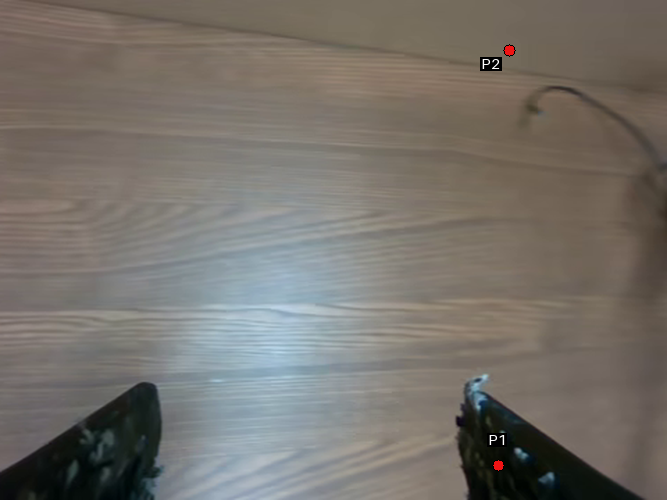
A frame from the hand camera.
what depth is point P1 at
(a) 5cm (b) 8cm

b

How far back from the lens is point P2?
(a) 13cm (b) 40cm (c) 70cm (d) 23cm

c

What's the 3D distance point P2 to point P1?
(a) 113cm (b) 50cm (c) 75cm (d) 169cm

c

